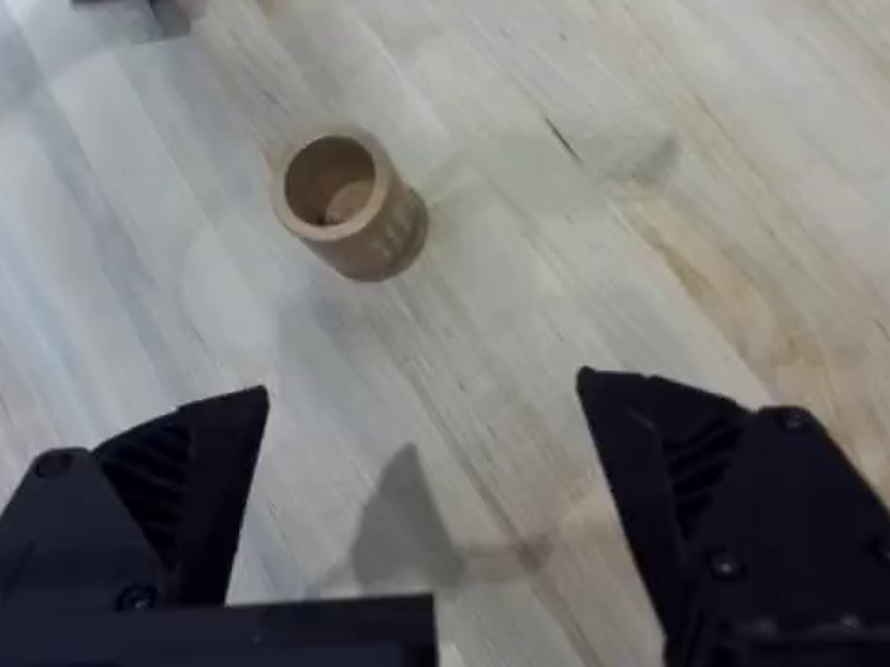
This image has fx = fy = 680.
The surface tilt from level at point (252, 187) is 0 deg.
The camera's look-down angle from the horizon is 76 deg.
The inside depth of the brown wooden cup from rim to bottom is 4.7 cm.
